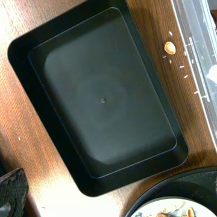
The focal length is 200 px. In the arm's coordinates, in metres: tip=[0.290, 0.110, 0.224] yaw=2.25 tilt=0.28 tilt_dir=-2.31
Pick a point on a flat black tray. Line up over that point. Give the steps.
Flat black tray: at (105, 102)
Spot straight below the gripper: (129, 104)
Offset right in the picture: about -0.041 m
Offset up in the picture: about 0.002 m
Picture right, in the arm's axes = (cos(yaw), sin(yaw)) = (cos(2.25), sin(2.25)) = (-0.628, 0.778)
Picture up, in the arm's axes = (-sin(yaw), cos(yaw)) = (-0.778, -0.628)
Move = offset right * picture right + offset up * picture up = -0.041 * (-0.628, 0.778) + 0.002 * (-0.778, -0.628) = (0.024, -0.033) m
Goal = tip + move = (0.290, 0.110) + (0.024, -0.033) = (0.314, 0.077) m
Length of the move = sqrt(0.024^2 + (-0.033)^2) = 0.041 m
Lined up to begin with (within 0.02 m)? 0.041 >= 0.02, so no
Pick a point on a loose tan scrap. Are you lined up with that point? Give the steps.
Loose tan scrap: at (170, 47)
Spot straight below the gripper: (129, 104)
Offset right in the picture: about 0.063 m
Offset up in the picture: about 0.091 m
Picture right, in the arm's axes = (cos(yaw), sin(yaw)) = (cos(2.25), sin(2.25)) = (-0.628, 0.778)
Picture up, in the arm's axes = (-sin(yaw), cos(yaw)) = (-0.778, -0.628)
Move = offset right * picture right + offset up * picture up = 0.063 * (-0.628, 0.778) + 0.091 * (-0.778, -0.628) = (-0.110, -0.008) m
Goal = tip + move = (0.290, 0.110) + (-0.110, -0.008) = (0.180, 0.102) m
Length of the move = sqrt((-0.110)^2 + (-0.008)^2) = 0.110 m
Lined up (within 0.02 m)? 0.110 >= 0.02, so no
